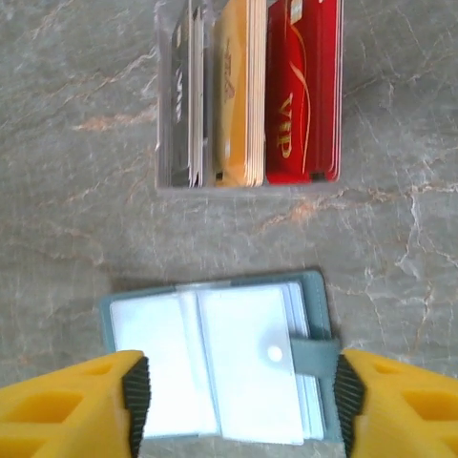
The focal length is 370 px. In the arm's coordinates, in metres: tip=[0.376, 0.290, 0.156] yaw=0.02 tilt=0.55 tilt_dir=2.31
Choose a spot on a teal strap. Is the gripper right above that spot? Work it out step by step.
Teal strap: pixel (316, 357)
Where the gripper would land: (327, 274)
Gap right in the image ≈ -0.004 m
Gap up in the image ≈ -0.046 m
Image right, in the arm's axes = (cos(yaw), sin(yaw)) = (cos(0.02), sin(0.02)) = (1.000, 0.020)
Image up, in the arm's axes = (-sin(yaw), cos(yaw)) = (-0.020, 1.000)
Move = gap right * image right + gap up * image up = -0.004 * (1.000, 0.020) + (-0.046) * (-0.020, 1.000) = (-0.003, -0.046) m
Goal = tip + move = (0.376, 0.290) + (-0.003, -0.046) = (0.373, 0.244) m
Distance to move = sqrt((-0.003)^2 + (-0.046)^2) = 0.046 m
Lined up (within 0.02 m)? 0.046 >= 0.02, so no
